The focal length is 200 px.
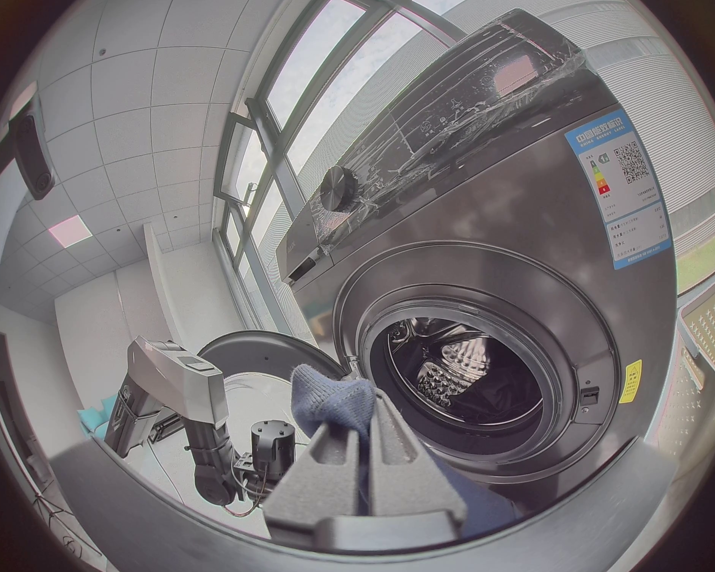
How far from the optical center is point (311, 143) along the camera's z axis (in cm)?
132.4

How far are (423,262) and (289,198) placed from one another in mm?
1542

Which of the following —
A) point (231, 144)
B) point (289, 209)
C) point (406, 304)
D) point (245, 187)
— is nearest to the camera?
point (406, 304)

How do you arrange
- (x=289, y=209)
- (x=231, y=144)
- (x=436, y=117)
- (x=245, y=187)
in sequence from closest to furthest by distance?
1. (x=436, y=117)
2. (x=289, y=209)
3. (x=231, y=144)
4. (x=245, y=187)

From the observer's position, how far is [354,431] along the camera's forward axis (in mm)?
62

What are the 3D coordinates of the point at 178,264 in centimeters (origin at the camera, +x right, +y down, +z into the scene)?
(-346.0, -41.4, 297.5)

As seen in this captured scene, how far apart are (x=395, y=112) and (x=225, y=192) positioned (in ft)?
10.738

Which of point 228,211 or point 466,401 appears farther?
point 228,211

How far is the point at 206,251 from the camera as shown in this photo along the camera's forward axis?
339.4 cm

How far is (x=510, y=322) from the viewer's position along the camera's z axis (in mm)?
165

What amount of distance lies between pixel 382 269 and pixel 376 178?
0.366 feet

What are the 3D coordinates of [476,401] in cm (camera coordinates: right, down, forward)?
(25.4, 24.7, 34.4)

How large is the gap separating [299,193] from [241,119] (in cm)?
121.7

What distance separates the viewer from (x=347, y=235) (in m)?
0.262

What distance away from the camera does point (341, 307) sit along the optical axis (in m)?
0.347

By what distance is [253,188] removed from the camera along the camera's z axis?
6.715 ft

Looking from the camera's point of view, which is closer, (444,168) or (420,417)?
(444,168)

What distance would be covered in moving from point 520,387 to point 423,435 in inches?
8.32

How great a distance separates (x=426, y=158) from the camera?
5.99 inches

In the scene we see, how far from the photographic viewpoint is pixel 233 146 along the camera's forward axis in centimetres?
183.8

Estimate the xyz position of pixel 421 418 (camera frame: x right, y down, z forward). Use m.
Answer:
(0.137, 0.284, 0.359)

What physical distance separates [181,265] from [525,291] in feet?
15.013

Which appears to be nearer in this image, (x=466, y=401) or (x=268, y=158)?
(x=466, y=401)
